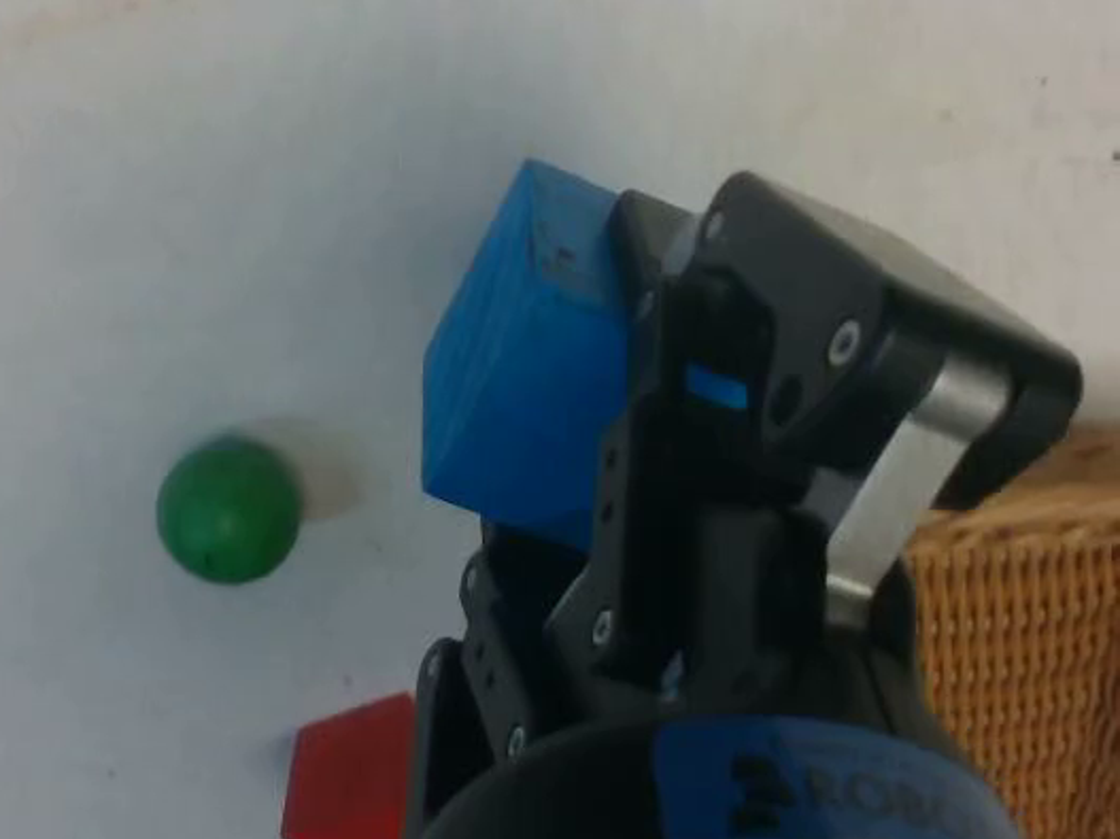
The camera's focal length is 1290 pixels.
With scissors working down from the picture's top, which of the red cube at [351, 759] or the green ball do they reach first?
the green ball
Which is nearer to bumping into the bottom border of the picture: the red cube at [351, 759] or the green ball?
the red cube
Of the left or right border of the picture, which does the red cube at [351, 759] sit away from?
right
